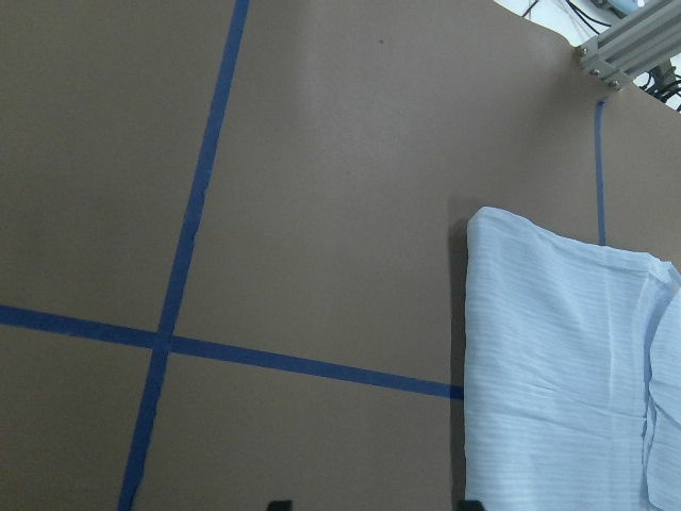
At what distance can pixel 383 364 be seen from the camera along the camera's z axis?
0.36 m

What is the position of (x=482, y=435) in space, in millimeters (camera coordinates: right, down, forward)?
(106, 132, 369)

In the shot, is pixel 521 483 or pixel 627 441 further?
pixel 627 441

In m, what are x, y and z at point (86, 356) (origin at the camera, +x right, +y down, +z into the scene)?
(-0.141, 0.054, 0.274)

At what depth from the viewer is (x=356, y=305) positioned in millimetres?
358

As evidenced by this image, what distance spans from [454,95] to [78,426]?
39.2cm

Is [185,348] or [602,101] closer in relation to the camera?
[185,348]

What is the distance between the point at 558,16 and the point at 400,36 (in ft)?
1.46

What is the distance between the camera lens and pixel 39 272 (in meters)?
0.27

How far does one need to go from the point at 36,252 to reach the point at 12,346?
52 mm

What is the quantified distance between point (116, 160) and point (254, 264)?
4.20 inches

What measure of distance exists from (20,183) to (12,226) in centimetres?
2.5

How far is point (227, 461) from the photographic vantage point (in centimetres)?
29.4

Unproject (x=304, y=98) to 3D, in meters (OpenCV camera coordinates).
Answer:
(-0.028, -0.123, 0.379)

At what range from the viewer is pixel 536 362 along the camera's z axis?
1.357 ft

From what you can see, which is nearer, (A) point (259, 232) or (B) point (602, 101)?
(A) point (259, 232)

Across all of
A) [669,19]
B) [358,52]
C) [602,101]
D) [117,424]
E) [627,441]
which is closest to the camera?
[117,424]

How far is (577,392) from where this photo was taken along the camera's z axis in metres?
0.43

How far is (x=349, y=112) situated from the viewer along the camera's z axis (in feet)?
1.30

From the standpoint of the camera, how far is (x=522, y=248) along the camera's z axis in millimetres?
430

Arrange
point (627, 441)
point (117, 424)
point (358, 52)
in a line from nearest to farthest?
point (117, 424) → point (358, 52) → point (627, 441)

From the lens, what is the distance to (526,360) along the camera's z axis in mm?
407

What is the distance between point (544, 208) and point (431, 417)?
9.31 inches
